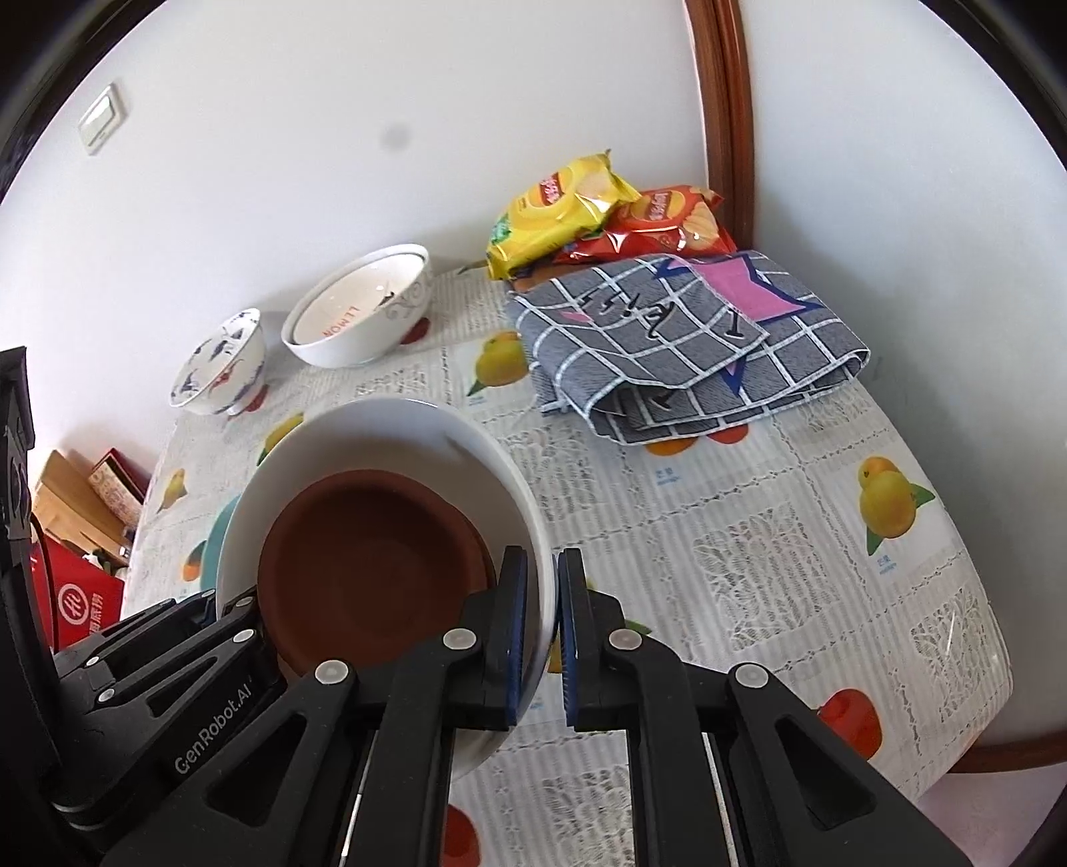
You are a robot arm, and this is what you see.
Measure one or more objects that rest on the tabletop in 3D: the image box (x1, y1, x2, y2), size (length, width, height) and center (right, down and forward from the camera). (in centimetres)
gray plaid folded cloth: [507, 251, 870, 444], [26.1, 16.9, 6.4], [12.0, -8.5, 30.6] cm

